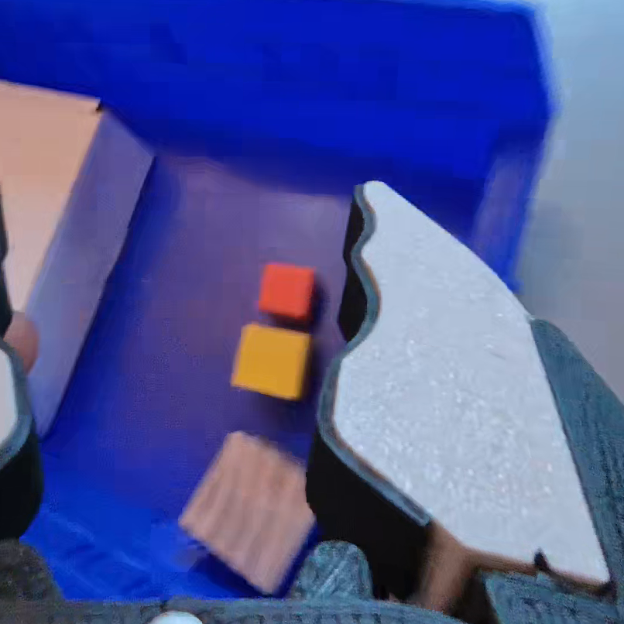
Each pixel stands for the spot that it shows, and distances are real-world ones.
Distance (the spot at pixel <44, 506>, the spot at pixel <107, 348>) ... 79mm
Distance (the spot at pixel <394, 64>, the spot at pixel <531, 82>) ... 44mm
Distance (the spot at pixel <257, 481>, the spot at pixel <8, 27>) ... 239mm
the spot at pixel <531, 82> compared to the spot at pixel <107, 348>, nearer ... the spot at pixel <531, 82>
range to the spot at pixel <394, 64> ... 223mm
